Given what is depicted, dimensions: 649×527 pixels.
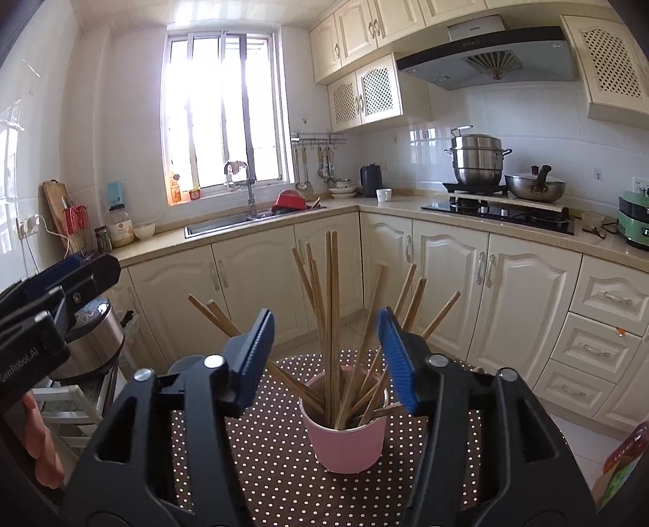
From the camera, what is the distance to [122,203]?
112.6cm

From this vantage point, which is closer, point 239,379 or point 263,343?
point 239,379

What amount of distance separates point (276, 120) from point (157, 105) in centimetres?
92.9

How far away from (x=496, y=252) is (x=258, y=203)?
1492mm

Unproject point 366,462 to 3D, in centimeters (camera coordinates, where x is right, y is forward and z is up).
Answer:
(4.4, 19.2, -22.8)

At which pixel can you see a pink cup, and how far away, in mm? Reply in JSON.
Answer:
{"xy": [345, 442], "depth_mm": 165}

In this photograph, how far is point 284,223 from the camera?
124.0 centimetres

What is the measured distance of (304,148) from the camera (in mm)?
1816

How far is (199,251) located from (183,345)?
50.5 centimetres

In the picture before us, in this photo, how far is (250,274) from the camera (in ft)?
3.92

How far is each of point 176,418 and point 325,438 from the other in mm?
254

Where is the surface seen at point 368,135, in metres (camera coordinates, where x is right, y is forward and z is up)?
(0.367, 2.004, 0.998)

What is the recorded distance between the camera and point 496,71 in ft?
2.56

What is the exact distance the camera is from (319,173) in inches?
75.80

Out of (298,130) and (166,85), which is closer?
(166,85)

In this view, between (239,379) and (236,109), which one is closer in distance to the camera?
(239,379)

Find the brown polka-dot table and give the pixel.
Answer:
(264, 466)

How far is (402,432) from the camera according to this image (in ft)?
0.78

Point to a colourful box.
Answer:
(621, 466)

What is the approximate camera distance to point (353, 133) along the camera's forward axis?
1.99 m
